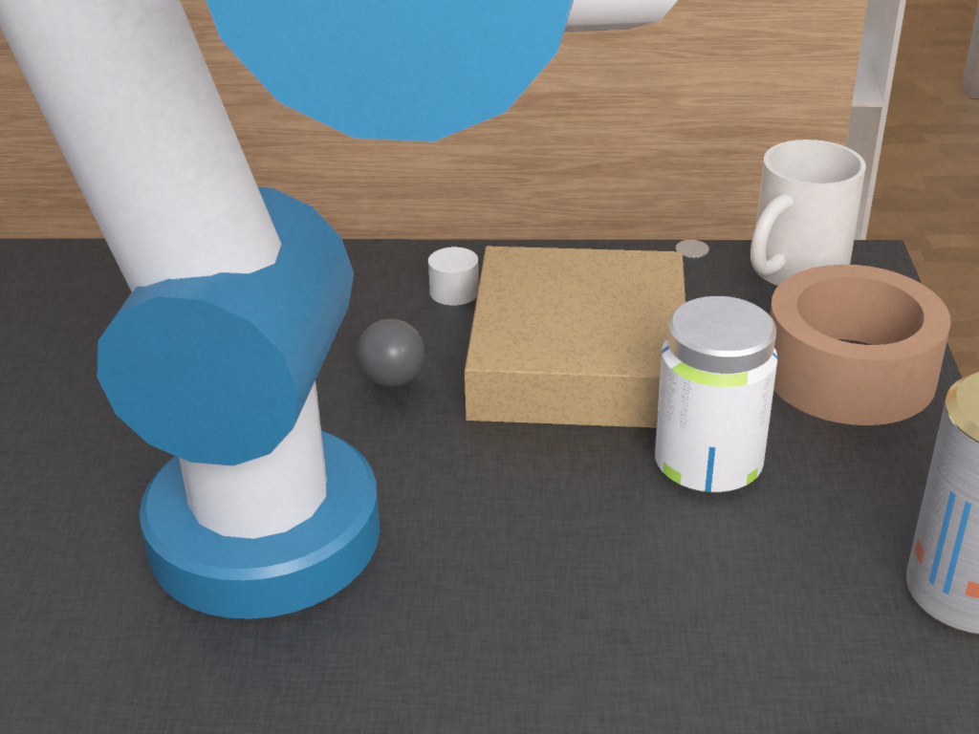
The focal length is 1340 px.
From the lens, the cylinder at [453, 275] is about 91 centimeters away.
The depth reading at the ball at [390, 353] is 82 centimeters.
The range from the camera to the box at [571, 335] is 82 centimeters.
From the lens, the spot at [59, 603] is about 70 centimeters away.
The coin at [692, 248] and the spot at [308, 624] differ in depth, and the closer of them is the spot at [308, 624].
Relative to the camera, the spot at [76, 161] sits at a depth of 58 centimeters.
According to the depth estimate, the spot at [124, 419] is 63 centimeters from the camera.
